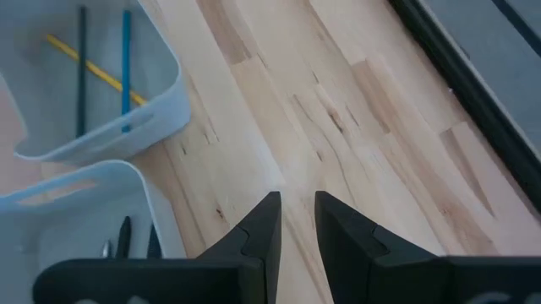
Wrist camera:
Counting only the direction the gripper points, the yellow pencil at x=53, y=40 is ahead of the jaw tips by 23.7 centimeters.
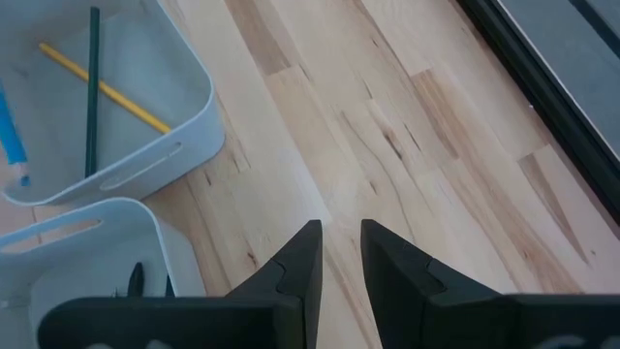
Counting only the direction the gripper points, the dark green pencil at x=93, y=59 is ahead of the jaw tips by 21.2 centimeters.
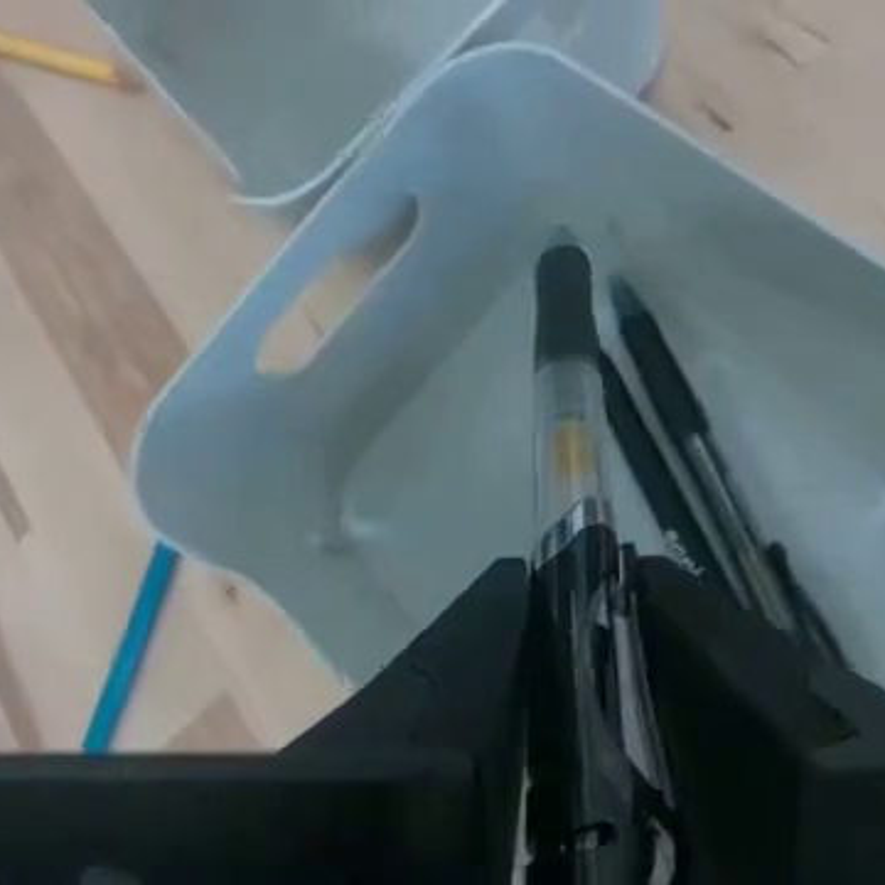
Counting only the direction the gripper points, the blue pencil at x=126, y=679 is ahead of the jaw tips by 12.9 centimeters.
